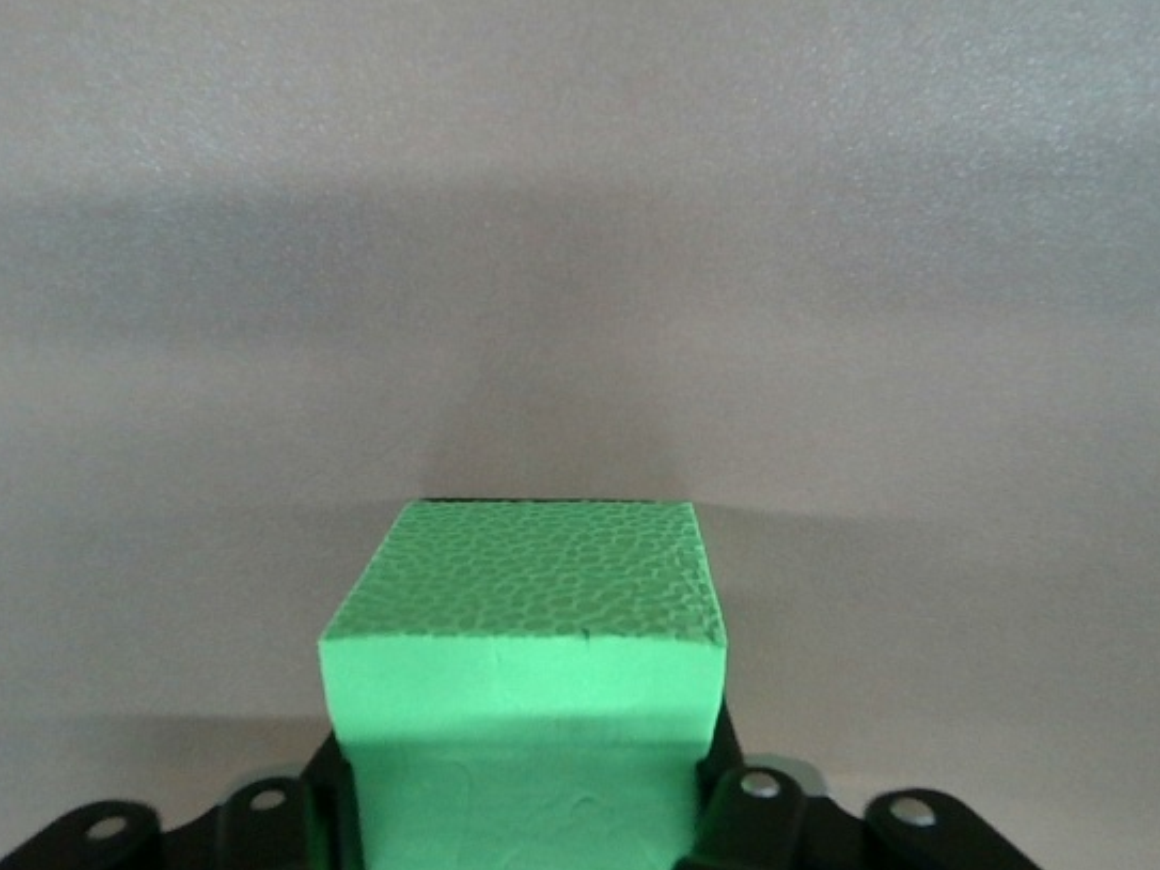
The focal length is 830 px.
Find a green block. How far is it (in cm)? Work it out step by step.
Position in the image: (526, 653)
Edges: (330, 711), (719, 707)
Size in pixels = sqrt((719 - 330)^2 + (711 - 707)^2) = 389 px
Real size ≈ 5.6 cm
Distance = focal length * real size / size in pixels = 830 * 5.6 / 389 = 11.9 cm
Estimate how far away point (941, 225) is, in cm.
15.4
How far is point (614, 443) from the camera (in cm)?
17.0
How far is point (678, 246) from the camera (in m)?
0.159
